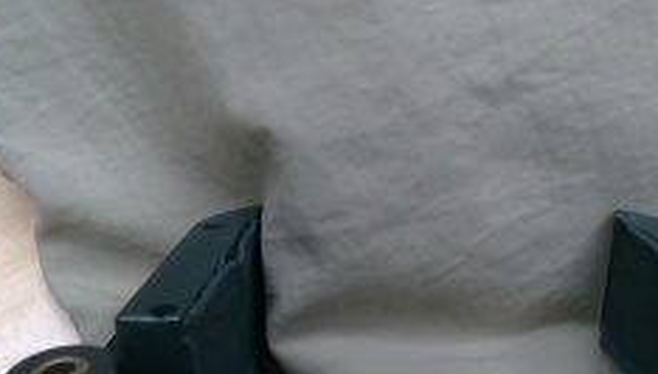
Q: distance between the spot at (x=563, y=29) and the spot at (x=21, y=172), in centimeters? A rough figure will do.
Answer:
Roughly 9 centimeters.
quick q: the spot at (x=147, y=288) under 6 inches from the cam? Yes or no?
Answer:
Yes.
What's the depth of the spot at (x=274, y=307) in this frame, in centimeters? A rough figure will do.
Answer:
Roughly 9 centimeters.
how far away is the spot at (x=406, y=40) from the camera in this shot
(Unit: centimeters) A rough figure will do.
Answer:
Roughly 9 centimeters.
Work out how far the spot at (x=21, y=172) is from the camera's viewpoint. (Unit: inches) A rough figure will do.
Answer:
Roughly 4 inches.
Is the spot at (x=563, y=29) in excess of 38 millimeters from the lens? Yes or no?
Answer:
Yes.
